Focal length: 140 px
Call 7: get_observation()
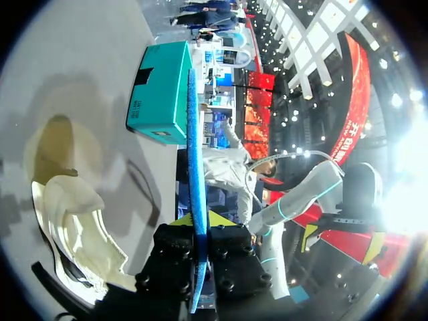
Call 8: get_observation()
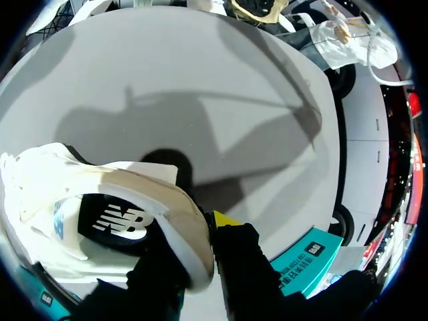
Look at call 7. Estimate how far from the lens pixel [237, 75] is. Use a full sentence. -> Pixel [237, 75] has a depth from the camera of 5.8 m.
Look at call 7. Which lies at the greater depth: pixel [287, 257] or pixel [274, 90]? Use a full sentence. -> Between pixel [274, 90] and pixel [287, 257], the one that lies farther from the camera is pixel [274, 90].
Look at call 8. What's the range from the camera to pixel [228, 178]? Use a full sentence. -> The distance between the lens and pixel [228, 178] is 0.2 m.
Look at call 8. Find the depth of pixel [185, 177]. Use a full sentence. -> The z-distance from the camera to pixel [185, 177] is 0.2 m.
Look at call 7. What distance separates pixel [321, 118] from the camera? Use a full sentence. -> The image puts pixel [321, 118] at a depth of 3.2 m.
